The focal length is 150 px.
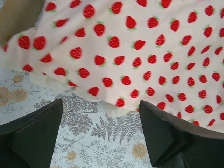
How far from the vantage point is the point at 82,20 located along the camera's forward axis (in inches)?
8.43

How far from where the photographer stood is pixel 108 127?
15.08 inches

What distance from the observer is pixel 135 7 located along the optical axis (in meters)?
0.222

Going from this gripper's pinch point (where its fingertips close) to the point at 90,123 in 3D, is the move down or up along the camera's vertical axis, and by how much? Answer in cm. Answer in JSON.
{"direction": "down", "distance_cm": 7.8}

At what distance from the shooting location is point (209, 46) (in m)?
0.284

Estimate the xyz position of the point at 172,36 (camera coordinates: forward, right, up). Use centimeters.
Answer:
(25.4, 9.9, 7.9)

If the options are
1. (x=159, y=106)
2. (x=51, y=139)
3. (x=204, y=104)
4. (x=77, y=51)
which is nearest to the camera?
(x=51, y=139)

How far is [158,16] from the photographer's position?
0.771ft

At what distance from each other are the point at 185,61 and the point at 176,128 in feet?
0.767

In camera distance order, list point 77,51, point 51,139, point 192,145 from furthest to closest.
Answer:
point 77,51
point 51,139
point 192,145

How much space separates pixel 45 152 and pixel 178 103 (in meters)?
0.255

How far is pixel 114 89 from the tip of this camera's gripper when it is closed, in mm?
104

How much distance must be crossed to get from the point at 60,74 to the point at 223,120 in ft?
1.064

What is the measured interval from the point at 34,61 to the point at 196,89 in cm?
29.2

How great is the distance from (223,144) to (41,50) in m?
0.222

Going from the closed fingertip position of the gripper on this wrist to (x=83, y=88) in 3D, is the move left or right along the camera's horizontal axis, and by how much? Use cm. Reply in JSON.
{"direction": "left", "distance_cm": 3.5}

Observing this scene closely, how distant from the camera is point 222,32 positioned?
27.9cm

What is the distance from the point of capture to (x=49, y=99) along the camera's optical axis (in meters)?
0.350

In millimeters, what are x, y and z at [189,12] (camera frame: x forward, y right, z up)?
(246, 123, 114)

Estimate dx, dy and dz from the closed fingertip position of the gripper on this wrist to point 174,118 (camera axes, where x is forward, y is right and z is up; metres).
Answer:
(-0.051, 0.051, -0.002)

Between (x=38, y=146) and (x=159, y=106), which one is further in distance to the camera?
(x=159, y=106)

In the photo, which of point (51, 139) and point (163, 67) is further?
point (163, 67)

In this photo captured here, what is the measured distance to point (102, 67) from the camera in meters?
0.238

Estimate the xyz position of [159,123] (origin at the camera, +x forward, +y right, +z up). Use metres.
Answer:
(0.100, 0.031, -0.026)

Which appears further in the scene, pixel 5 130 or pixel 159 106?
pixel 159 106

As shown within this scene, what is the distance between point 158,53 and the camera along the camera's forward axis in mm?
258
